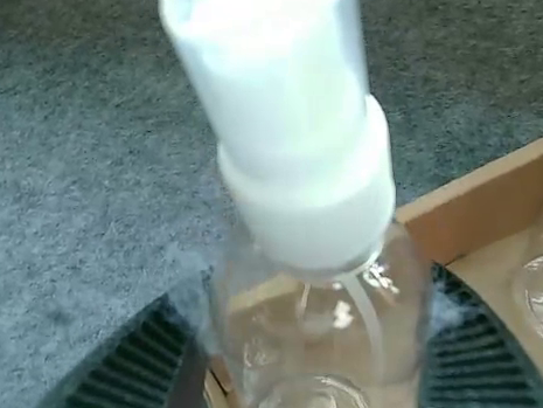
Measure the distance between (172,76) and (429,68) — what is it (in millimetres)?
131

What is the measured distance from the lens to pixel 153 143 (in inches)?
9.88

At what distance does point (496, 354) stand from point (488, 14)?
0.235 m

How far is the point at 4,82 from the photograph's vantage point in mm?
294

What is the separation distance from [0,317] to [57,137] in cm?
9.8

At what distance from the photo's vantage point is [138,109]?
267 millimetres

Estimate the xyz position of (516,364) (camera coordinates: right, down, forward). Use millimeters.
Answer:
(40, 26, 89)

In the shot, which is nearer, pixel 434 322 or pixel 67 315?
pixel 434 322

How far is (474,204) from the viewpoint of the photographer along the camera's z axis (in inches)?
6.61

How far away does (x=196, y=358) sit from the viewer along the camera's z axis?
0.357 ft

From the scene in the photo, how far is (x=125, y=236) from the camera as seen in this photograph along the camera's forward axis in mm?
219

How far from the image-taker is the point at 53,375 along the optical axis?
18.6 cm

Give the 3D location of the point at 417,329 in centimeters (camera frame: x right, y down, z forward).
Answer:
(2.8, 2.4, 10.2)

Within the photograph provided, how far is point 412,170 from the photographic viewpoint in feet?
0.728

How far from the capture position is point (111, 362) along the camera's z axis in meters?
0.095

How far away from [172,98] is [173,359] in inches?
7.50

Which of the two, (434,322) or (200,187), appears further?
(200,187)

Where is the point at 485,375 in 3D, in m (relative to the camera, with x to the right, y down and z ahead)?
(0.035, 0.028, 0.088)

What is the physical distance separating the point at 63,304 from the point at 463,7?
0.245 metres

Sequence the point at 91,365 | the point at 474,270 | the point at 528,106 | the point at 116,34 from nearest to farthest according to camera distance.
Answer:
the point at 91,365, the point at 474,270, the point at 528,106, the point at 116,34

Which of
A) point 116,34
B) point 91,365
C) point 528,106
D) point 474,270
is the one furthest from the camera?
point 116,34

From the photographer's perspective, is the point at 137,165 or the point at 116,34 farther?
the point at 116,34

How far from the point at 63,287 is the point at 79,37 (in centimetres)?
17.1
